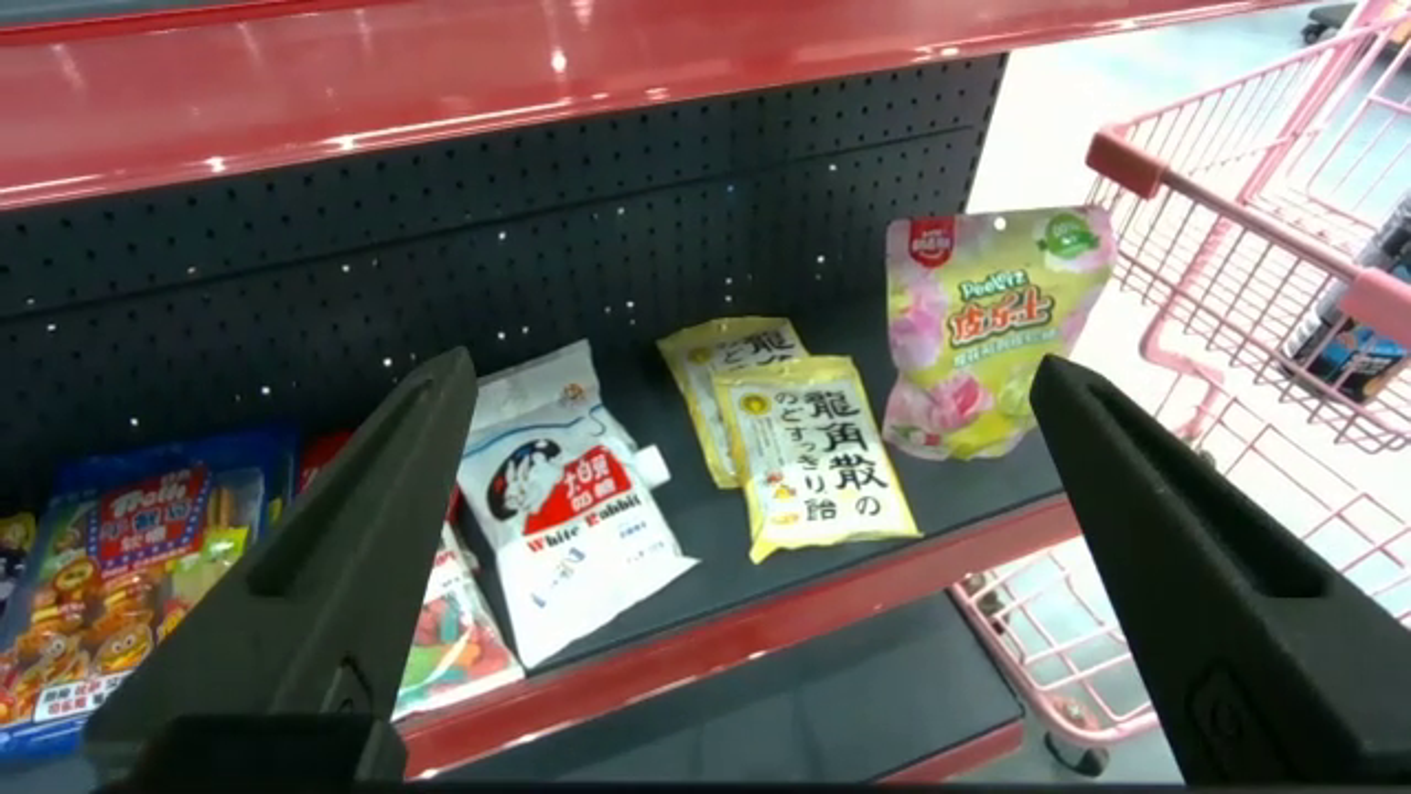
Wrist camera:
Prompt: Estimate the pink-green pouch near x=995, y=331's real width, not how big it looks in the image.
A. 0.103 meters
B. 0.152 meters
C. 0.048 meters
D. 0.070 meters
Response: B

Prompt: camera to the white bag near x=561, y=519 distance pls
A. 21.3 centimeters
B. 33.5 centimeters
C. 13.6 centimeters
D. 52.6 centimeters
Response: D

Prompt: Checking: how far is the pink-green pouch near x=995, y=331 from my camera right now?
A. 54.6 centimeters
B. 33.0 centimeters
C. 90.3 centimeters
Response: A

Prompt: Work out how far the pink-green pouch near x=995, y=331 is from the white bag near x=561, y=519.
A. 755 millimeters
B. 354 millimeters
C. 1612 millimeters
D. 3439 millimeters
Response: B

